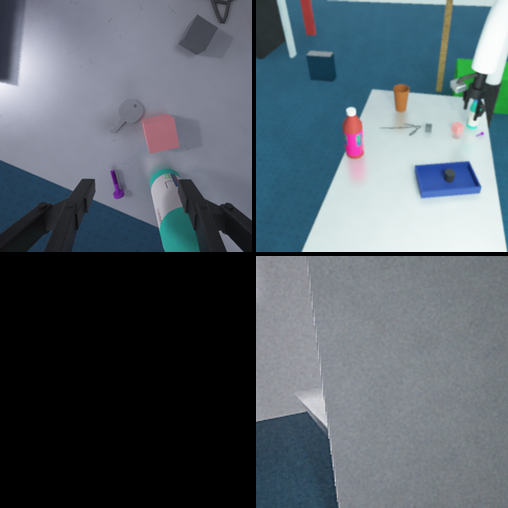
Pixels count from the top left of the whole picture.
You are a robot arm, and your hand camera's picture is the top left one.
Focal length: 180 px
Forward distance along the gripper's pointing direction, fingertips to the cube at (x=197, y=35)? Reply in plain English.
Around 82 mm to go.
The gripper should point straight at the bolt. How far must it move in each in-plane direction? Reply in plain English.
Translate 25 mm left and 61 mm down.
How far is the cube at (x=197, y=35) displaced sideways from the gripper fingers? Reply in plain English.
It's 64 mm right.
